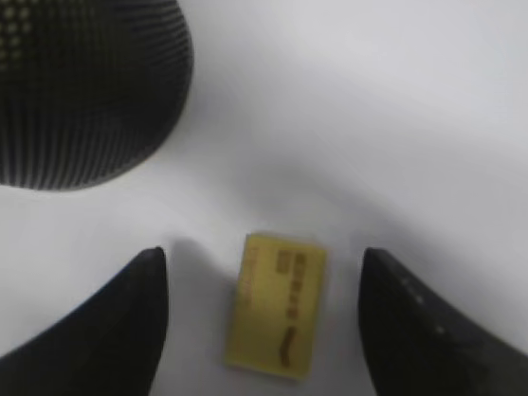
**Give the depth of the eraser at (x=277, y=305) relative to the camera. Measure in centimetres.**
11.8

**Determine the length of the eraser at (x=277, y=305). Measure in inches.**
1.3

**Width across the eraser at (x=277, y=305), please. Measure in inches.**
0.8

